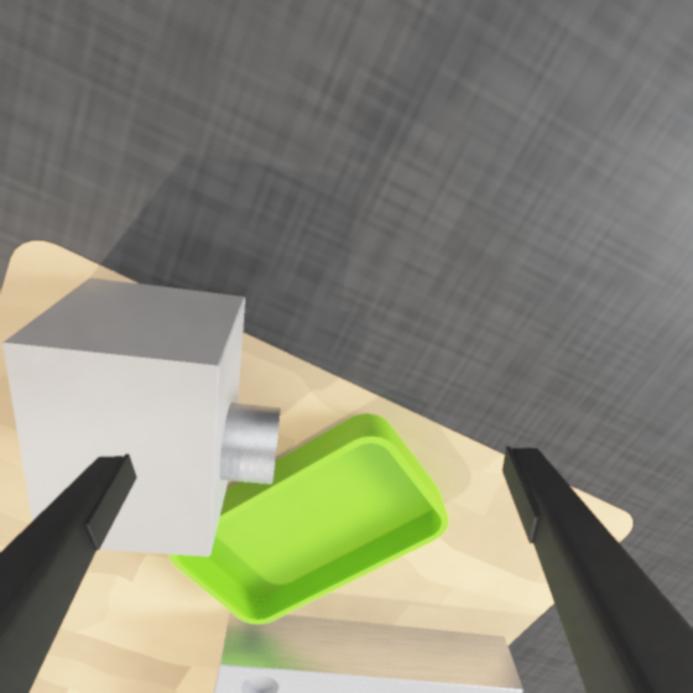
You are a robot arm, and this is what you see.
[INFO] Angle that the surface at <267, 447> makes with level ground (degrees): 33
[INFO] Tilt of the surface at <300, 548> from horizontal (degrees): 0
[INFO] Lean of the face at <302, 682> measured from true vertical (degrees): 90
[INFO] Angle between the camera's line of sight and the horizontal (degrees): 64
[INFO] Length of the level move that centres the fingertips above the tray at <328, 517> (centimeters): 10.1
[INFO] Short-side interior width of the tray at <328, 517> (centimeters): 6.3
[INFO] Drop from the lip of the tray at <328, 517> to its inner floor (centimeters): 1.3
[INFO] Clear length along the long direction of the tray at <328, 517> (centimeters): 11.1
